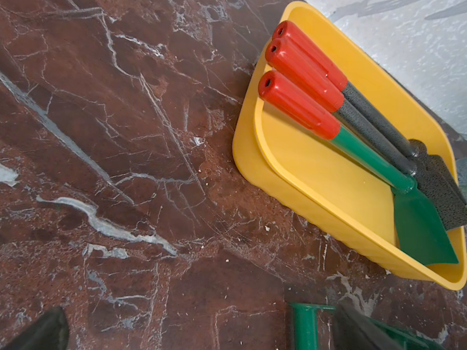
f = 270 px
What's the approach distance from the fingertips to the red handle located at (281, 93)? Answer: 178 mm
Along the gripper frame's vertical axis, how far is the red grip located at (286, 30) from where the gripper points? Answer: Up 85 mm
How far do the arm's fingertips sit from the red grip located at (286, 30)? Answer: 263 mm
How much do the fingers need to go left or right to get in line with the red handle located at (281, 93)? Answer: Right 73 mm
